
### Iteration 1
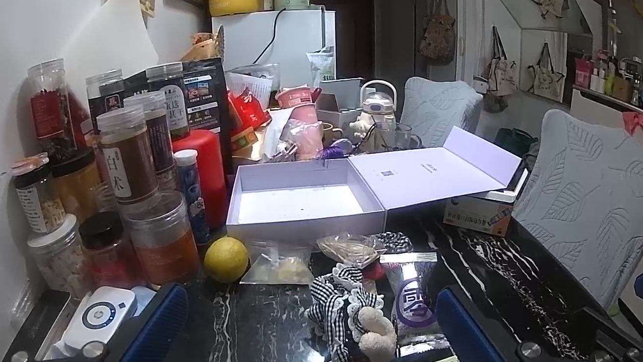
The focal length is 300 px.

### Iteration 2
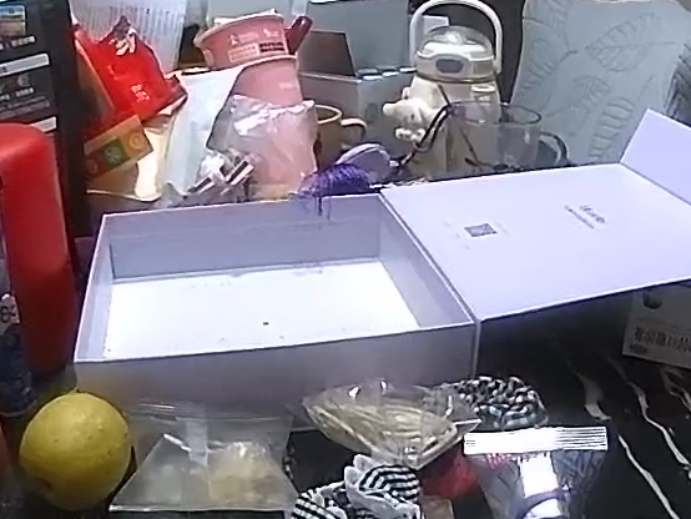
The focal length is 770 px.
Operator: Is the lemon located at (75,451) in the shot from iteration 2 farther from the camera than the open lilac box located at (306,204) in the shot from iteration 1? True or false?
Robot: false
